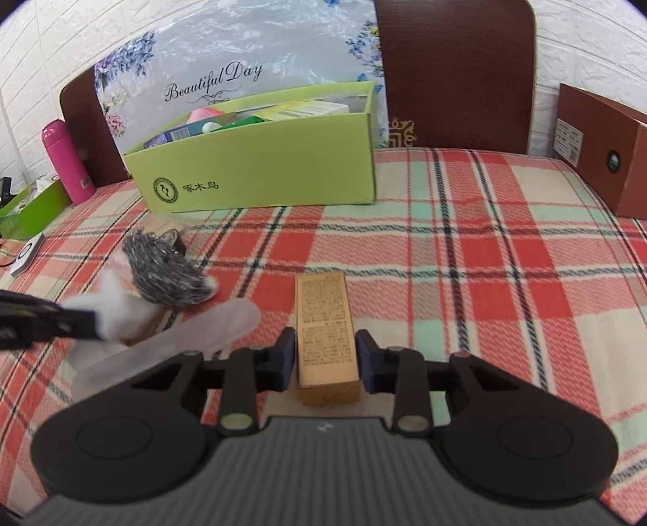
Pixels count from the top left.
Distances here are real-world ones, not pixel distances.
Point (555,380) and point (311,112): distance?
300 mm

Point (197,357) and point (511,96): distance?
434 mm

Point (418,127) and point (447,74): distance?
86 mm

